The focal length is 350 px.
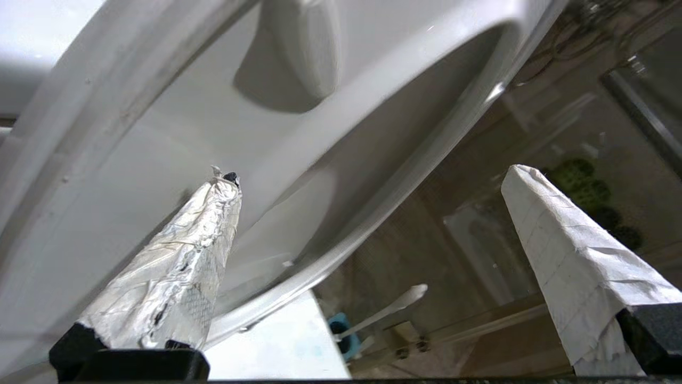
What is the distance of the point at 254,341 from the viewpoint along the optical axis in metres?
0.467

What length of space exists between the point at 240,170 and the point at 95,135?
0.180 ft

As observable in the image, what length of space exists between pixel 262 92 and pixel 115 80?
0.044m

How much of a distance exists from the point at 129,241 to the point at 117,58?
0.083 meters

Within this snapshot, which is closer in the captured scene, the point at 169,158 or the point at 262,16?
the point at 262,16

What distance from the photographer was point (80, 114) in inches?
3.51

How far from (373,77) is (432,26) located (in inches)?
1.20

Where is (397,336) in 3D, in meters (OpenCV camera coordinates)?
(0.138, 0.330, 0.843)

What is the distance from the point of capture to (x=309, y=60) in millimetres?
109

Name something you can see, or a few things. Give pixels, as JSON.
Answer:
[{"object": "toilet brush", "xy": [385, 314]}]

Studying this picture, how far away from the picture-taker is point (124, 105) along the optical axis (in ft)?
0.297

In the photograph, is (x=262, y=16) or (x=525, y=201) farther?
(x=525, y=201)

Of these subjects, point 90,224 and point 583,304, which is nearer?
point 583,304

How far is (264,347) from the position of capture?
47.2 centimetres

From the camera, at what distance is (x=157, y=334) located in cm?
7.1

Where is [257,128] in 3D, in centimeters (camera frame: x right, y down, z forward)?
(-3.1, -2.7, 12.9)

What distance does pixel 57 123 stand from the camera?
0.294 ft

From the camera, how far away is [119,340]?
0.068 metres
